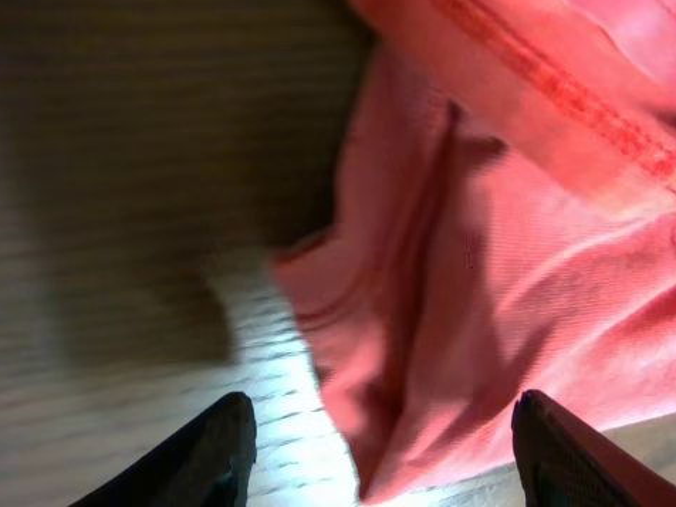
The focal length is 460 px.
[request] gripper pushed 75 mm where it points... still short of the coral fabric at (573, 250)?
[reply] no
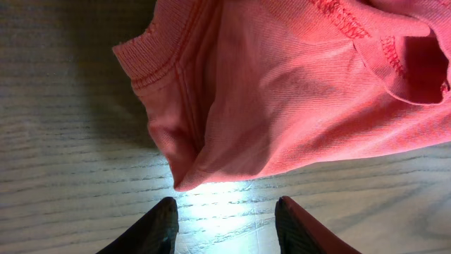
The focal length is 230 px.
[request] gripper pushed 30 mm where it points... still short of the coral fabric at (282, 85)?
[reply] no
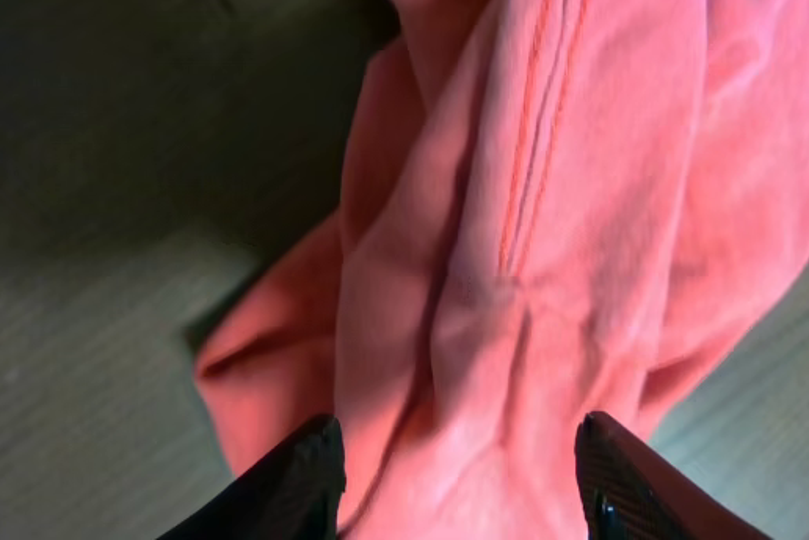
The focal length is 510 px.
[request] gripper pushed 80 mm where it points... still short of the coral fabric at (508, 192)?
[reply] no
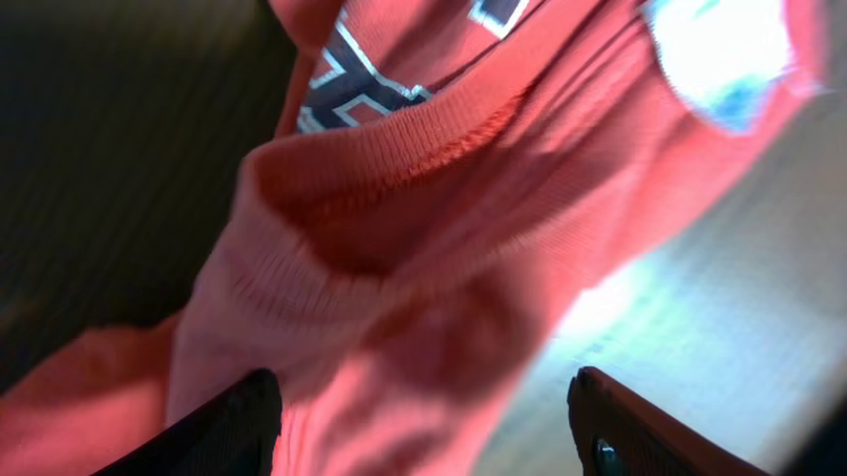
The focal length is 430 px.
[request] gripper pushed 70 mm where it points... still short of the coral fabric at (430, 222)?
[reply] no
